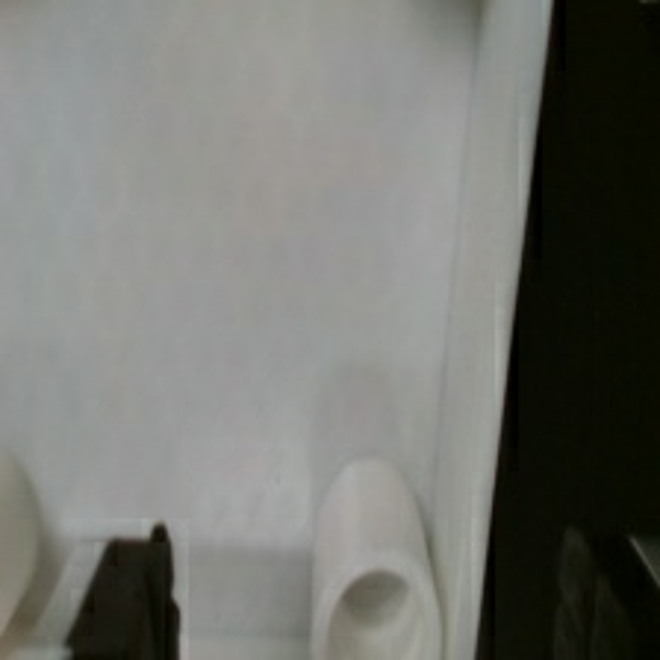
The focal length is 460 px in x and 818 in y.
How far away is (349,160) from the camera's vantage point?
0.401 feet

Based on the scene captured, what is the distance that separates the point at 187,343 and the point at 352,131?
5.6cm

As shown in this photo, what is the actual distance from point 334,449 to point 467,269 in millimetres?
47

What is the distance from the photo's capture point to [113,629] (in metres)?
0.07

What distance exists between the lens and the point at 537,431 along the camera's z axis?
141 mm

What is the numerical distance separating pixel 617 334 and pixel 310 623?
0.340 feet

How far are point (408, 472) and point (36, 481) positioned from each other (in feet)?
0.35

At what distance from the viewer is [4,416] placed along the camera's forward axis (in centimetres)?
12.9

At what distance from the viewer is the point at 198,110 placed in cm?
11.9

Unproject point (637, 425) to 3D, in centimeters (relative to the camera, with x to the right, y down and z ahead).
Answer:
(9.2, 1.7, 14.2)

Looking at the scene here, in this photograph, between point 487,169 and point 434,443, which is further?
point 434,443

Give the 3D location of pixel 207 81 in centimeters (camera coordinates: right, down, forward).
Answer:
(-3.2, -3.5, 11.7)

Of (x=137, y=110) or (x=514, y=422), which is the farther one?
(x=514, y=422)

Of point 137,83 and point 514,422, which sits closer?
point 137,83

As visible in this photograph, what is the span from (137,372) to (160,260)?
20 mm

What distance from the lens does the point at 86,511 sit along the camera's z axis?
5.33 inches

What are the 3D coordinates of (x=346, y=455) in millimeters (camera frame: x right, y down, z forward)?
(3, 22, 137)

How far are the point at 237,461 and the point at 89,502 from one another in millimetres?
43

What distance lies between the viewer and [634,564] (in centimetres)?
7.3

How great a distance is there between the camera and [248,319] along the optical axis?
0.13 m

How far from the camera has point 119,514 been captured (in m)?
0.14
